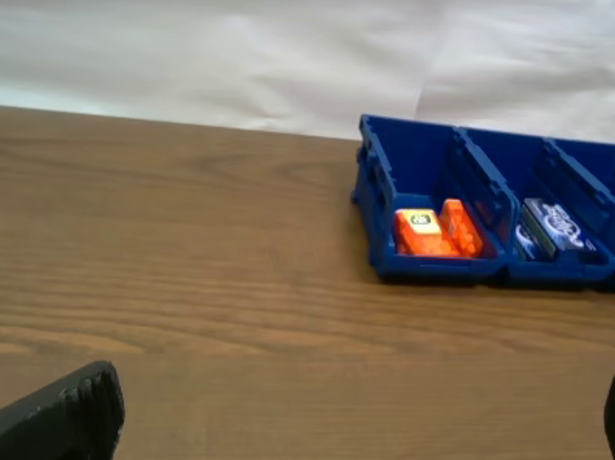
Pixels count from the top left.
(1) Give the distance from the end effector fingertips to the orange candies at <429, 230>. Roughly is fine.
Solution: From the end effector fingertips to the orange candies at <429, 230> it is 332mm.
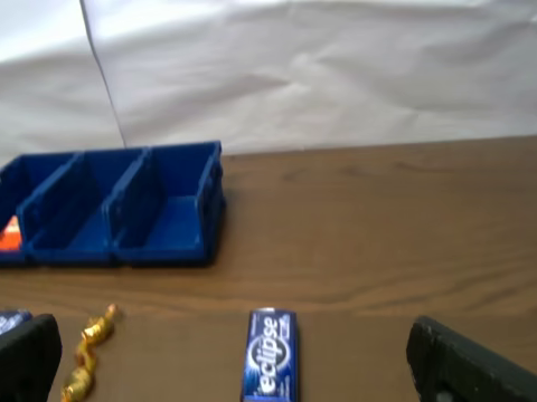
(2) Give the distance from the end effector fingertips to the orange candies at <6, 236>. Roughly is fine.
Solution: From the end effector fingertips to the orange candies at <6, 236> it is 443mm.
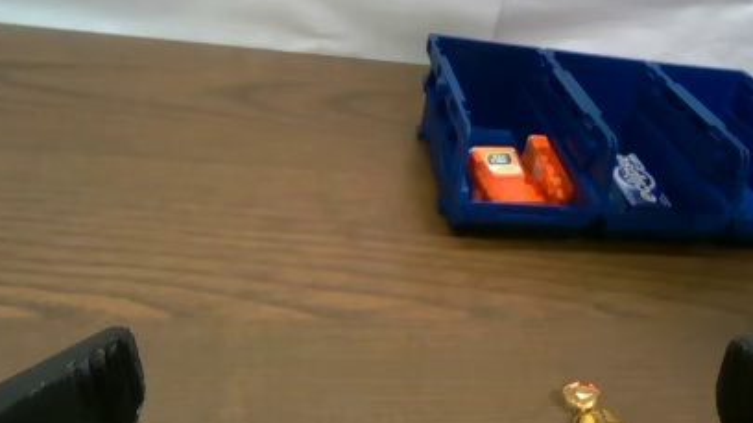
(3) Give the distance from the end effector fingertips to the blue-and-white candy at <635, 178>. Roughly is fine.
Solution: From the end effector fingertips to the blue-and-white candy at <635, 178> it is 413mm.
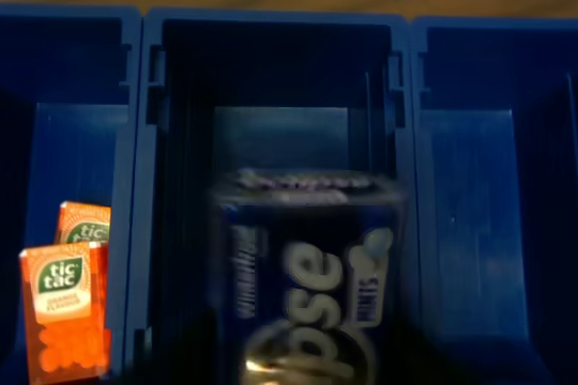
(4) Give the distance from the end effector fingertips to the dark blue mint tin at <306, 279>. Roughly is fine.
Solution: From the end effector fingertips to the dark blue mint tin at <306, 279> it is 21mm.
